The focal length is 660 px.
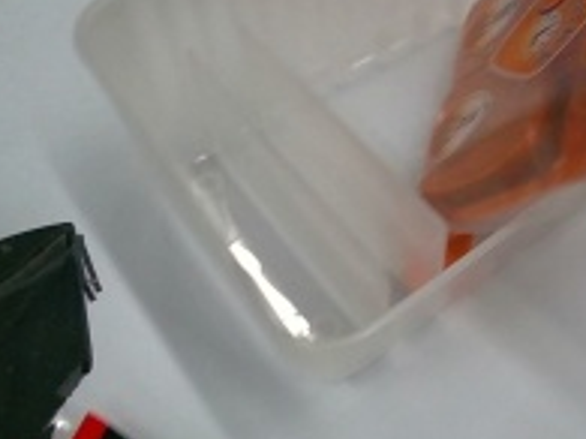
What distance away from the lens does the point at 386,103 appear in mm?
321

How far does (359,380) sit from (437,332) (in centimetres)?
3.6

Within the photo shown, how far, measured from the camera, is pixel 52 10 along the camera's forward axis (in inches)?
15.08

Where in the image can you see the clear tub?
(314, 148)

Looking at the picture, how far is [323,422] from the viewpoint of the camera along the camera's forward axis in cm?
23.4

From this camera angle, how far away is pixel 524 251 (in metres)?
0.27

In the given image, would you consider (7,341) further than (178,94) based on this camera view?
No

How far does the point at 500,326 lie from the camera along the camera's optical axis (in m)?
0.25

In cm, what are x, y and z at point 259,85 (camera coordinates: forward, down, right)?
(30.1, -6.1, -1.4)

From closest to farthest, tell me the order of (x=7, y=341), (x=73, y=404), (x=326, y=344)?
(x=7, y=341), (x=326, y=344), (x=73, y=404)

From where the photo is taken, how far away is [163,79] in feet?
0.88

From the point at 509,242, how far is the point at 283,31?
0.450ft

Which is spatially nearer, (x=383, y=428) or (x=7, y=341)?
(x=7, y=341)

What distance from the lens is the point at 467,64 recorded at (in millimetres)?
288

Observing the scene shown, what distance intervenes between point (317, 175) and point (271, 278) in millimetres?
56

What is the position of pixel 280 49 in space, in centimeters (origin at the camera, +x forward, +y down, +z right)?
(29.5, -7.7, -0.5)

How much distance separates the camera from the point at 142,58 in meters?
0.26

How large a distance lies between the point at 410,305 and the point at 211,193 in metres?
0.12
